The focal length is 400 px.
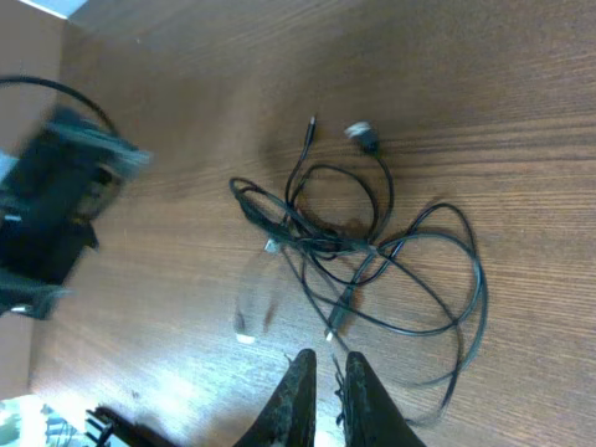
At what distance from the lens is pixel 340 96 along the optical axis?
1.214 ft

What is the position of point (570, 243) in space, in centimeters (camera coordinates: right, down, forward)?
(16.8, 1.3, 23.3)

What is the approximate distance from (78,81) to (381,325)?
822 mm

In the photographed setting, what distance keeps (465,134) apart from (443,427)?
8.33 inches

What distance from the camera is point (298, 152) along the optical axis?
1.316ft

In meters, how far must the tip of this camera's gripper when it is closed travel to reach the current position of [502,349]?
0.21

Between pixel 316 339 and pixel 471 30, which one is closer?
pixel 471 30

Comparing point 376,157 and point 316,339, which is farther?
point 316,339

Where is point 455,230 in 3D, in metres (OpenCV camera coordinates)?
(0.114, 0.005, 0.284)

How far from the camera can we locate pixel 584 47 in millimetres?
236

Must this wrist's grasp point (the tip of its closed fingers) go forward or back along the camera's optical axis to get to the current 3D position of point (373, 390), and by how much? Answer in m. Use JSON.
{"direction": "back", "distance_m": 0.024}

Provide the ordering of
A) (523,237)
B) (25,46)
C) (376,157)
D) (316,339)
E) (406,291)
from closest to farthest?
(523,237) → (406,291) → (376,157) → (316,339) → (25,46)

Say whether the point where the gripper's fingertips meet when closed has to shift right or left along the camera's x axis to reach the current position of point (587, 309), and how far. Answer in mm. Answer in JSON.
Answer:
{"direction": "right", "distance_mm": 164}

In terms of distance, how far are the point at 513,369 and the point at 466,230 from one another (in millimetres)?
97

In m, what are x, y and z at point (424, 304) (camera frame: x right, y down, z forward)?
(0.095, 0.061, 0.296)

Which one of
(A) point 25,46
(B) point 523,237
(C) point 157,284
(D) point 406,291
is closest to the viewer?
(B) point 523,237

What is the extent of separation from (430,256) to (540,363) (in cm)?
10.0

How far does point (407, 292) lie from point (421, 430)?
101 mm

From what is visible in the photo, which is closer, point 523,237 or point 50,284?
point 523,237

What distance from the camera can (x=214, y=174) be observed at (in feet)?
1.63

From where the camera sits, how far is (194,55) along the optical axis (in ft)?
1.82

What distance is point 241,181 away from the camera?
46.0 centimetres

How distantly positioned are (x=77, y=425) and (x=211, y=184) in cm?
50.8

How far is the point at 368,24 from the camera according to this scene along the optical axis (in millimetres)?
355

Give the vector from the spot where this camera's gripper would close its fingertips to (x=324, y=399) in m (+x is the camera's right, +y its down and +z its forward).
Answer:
(0.015, 0.120, 0.258)

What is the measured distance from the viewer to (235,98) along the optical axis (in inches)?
18.93

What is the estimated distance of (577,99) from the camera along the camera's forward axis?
0.23m
